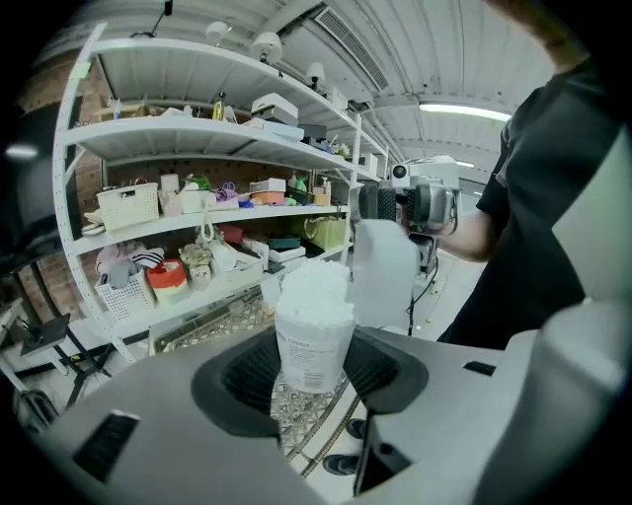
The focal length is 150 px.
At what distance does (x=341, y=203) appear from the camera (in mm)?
1429

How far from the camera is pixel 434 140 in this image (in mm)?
2558

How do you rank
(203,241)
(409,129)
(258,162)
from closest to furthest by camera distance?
(203,241), (258,162), (409,129)

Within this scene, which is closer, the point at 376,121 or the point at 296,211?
the point at 296,211

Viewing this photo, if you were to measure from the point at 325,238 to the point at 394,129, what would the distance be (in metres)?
3.555

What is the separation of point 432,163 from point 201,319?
79.4 cm

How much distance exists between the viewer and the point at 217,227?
854 millimetres

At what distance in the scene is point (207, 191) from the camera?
25.13 inches

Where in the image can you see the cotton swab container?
(313, 344)

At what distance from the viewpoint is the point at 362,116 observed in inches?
73.49

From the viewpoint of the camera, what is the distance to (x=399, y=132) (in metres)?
2.751

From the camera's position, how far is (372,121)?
1.979 m

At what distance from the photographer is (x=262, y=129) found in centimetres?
64.3

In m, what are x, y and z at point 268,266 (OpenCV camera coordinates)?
(-0.311, 0.103, 1.012)

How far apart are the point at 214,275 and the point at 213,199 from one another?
488mm

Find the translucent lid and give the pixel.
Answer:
[384,272]

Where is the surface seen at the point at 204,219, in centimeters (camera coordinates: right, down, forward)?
(-48.6, -14.8, 58.0)

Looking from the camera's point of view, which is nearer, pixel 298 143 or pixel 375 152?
pixel 298 143

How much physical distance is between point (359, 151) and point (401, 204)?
2.278 metres
